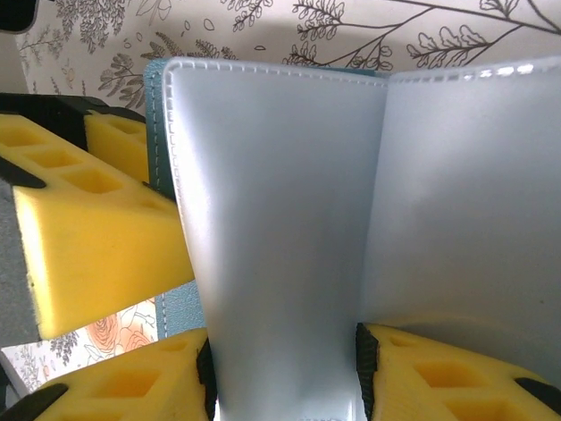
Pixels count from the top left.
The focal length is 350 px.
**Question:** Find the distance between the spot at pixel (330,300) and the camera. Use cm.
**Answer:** 9.5 cm

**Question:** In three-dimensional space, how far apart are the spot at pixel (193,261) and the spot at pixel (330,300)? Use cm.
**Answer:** 3.9 cm

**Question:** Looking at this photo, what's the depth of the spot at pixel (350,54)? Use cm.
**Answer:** 9.8 cm

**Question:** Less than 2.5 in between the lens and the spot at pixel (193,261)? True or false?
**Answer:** False

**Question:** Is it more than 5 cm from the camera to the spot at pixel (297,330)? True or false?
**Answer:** True

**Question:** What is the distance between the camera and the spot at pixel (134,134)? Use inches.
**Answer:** 4.6 in

